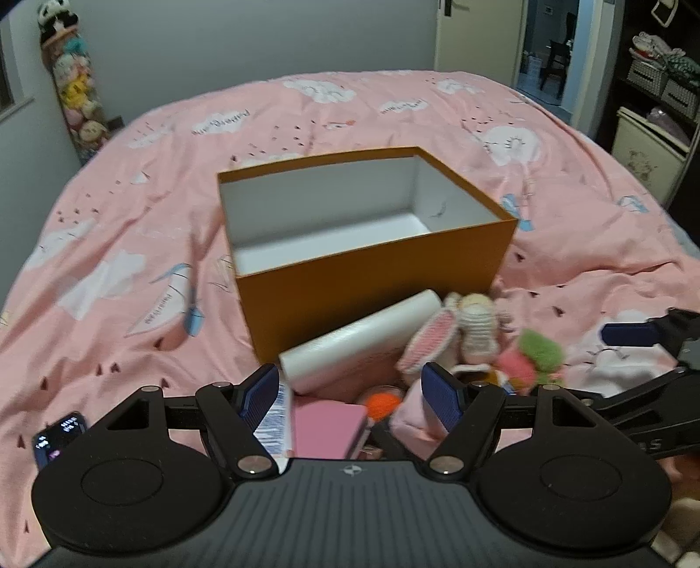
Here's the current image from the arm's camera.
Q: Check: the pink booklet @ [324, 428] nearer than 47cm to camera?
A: Yes
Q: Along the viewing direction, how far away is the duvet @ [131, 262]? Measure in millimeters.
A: That's 355mm.
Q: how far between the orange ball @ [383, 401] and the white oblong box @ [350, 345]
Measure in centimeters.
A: They're about 6.6cm apart.
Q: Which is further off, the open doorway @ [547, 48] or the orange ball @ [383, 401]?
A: The open doorway is more distant.
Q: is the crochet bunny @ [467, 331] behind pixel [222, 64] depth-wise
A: No
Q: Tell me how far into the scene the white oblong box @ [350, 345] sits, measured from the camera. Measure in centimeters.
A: Somewhere near 28.6cm.
